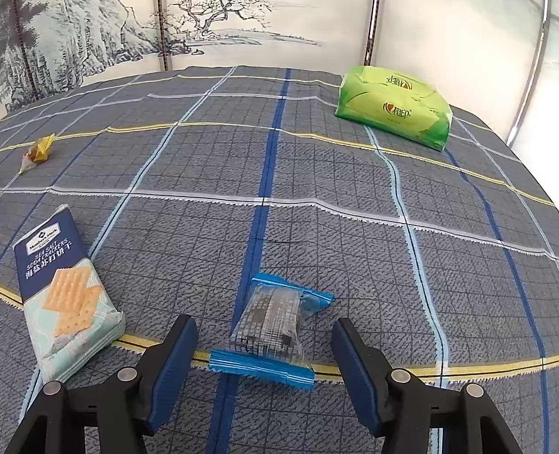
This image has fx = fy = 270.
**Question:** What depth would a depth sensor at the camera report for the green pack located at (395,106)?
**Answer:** In camera coordinates, the green pack located at (395,106) has a depth of 26.1 centimeters.

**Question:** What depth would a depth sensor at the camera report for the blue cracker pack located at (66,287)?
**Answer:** In camera coordinates, the blue cracker pack located at (66,287) has a depth of 11.0 centimeters.

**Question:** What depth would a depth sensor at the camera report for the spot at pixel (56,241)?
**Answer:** In camera coordinates, the spot at pixel (56,241) has a depth of 13.0 centimeters.

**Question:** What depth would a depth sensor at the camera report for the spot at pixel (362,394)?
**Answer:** In camera coordinates, the spot at pixel (362,394) has a depth of 7.1 centimeters.

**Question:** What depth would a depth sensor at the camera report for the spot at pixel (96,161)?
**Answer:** In camera coordinates, the spot at pixel (96,161) has a depth of 22.0 centimeters.

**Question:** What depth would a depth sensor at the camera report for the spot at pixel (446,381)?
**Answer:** In camera coordinates, the spot at pixel (446,381) has a depth of 10.4 centimeters.

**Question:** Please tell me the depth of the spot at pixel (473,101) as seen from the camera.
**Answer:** The spot at pixel (473,101) lies at roughly 52.8 centimeters from the camera.

